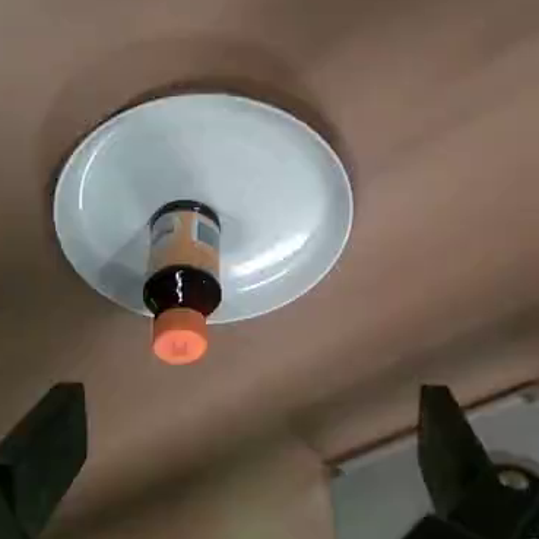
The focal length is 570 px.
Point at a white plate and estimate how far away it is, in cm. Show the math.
Location: (232, 154)
Opposite edges: (54, 208), (351, 208)
Size in the image = 351 - 54 = 297 px
True size ≈ 18.3 cm
Distance = focal length × true size / size in the image = 570 × 18.3 / 297 = 35.1 cm
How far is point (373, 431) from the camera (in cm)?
58.7
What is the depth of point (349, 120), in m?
0.344
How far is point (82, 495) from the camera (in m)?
0.600
